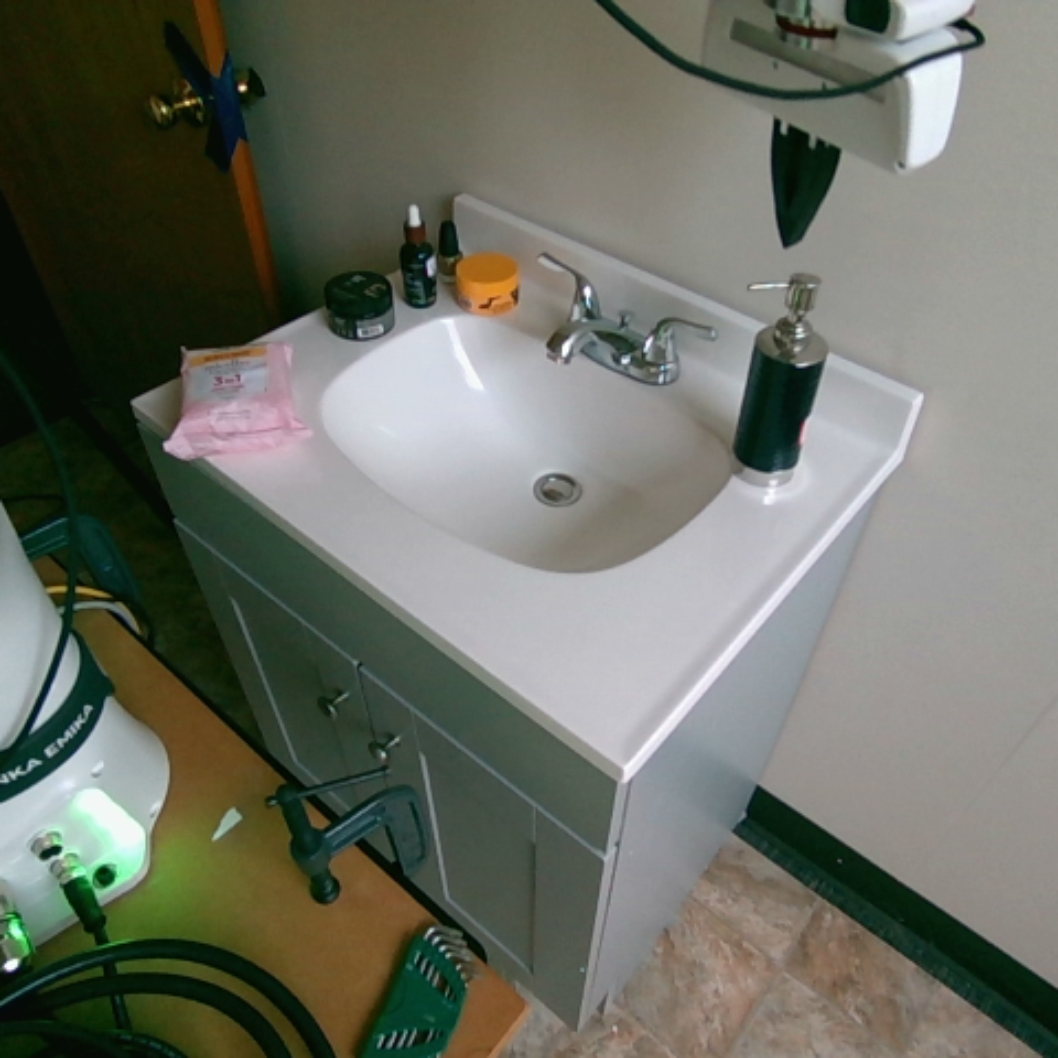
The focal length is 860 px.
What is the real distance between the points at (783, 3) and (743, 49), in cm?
7.8
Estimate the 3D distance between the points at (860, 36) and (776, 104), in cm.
9.5
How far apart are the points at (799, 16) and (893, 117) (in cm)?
8.7
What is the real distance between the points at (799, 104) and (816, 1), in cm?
7.9
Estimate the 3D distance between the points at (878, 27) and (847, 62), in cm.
4.8
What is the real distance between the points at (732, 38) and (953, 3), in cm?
16.4
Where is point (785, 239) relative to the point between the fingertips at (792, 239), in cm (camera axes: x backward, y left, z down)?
1.0, 0.8, 0.3
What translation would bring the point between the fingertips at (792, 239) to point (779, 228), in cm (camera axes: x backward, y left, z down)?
1.0, 1.3, -0.5
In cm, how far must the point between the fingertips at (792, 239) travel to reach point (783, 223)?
2.0
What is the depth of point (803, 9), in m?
0.520
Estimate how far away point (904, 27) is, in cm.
48.2
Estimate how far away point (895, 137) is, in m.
0.534
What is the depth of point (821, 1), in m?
0.509
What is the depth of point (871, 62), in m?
0.527
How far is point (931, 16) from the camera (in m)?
0.482
